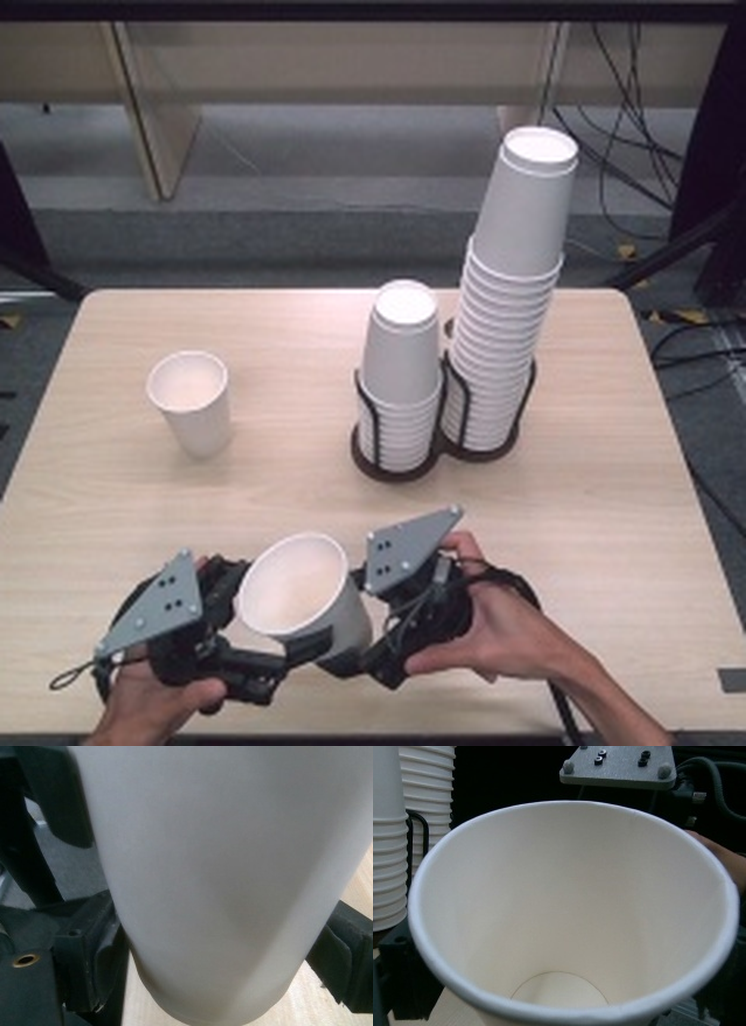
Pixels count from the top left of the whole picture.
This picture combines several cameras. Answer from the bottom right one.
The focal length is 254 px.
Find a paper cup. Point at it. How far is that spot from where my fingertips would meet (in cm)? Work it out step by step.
Where the fingertips would meet: at (557, 903), depth ≈ 11.4 cm
Paper cup: at (575, 915), depth ≈ 12.3 cm
Ahead = object depth - fingertip depth = 12.3 - 11.4 = 0.9 cm
Right of the fingertips ≈ 0.9 cm
Down from the fingertips ≈ 0.7 cm
Total distance = sqrt(ahead^2 + right^2 + down^2) = sqrt(0.9^2 + 0.9^2 + 0.7^2) = 1.5 cm
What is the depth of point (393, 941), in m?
0.066
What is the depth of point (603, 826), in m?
0.101
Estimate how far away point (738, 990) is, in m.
0.065
